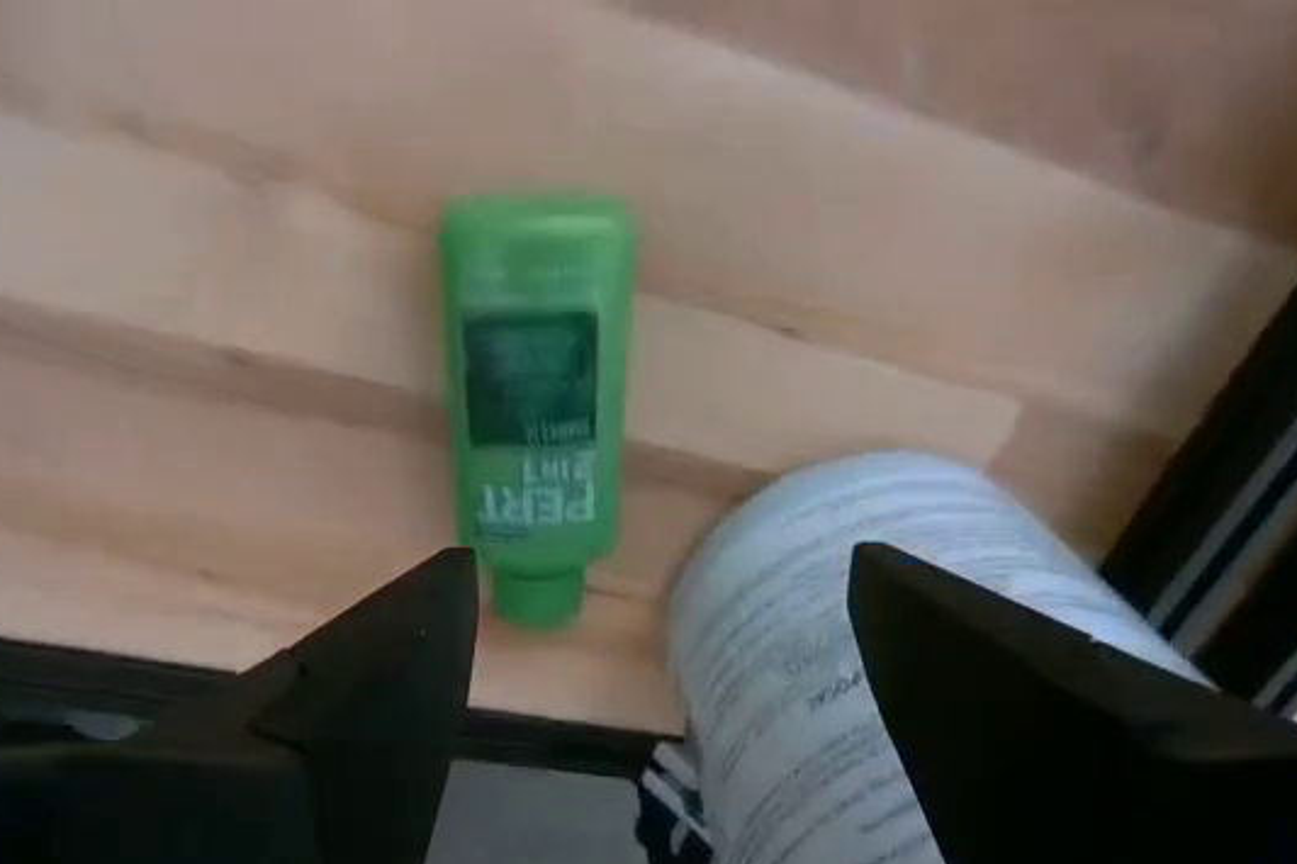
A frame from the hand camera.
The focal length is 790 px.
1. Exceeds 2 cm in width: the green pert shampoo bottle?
Yes
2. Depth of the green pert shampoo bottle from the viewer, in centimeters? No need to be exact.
15 cm, roughly.
